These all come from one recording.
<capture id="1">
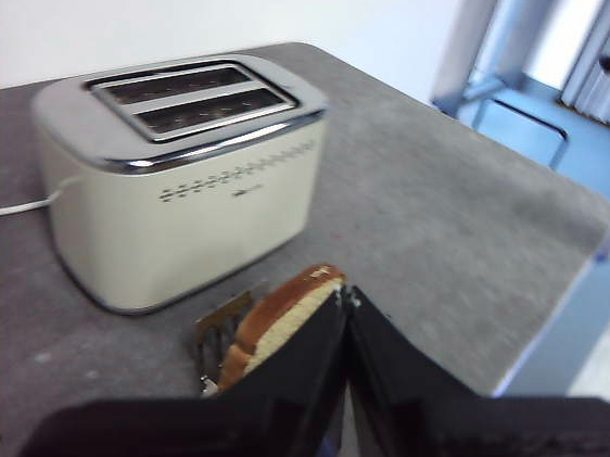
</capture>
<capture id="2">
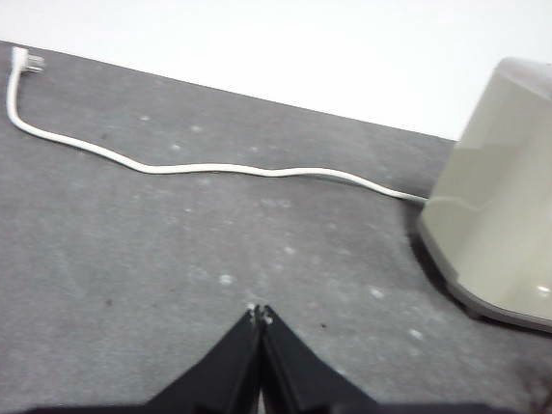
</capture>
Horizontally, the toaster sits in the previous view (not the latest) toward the left.
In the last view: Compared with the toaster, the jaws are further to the left in the image.
